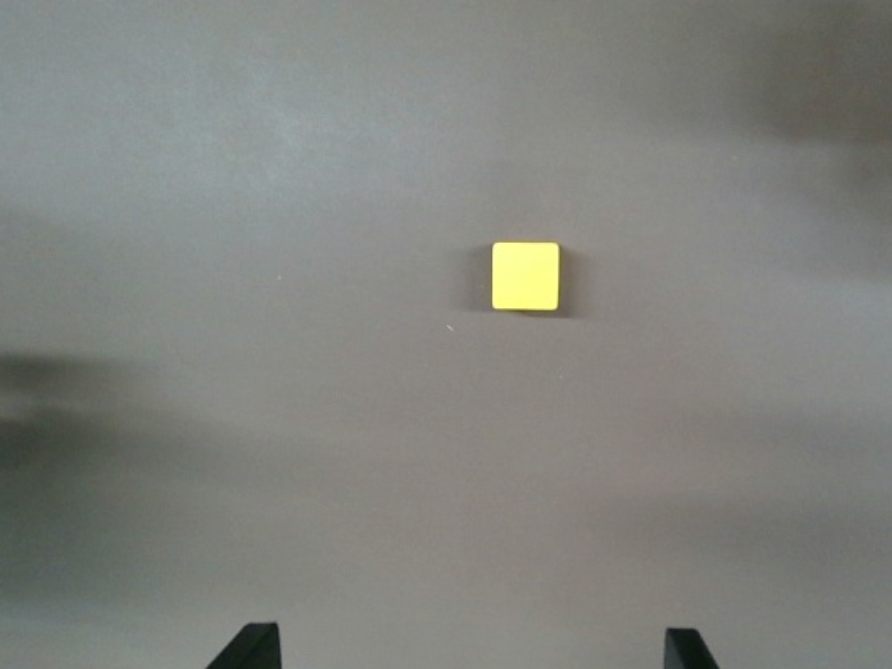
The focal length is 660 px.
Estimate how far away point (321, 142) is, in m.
0.514
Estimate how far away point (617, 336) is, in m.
0.542
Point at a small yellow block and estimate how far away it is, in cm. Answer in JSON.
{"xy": [523, 265], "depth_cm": 48.7}
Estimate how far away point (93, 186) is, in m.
0.529
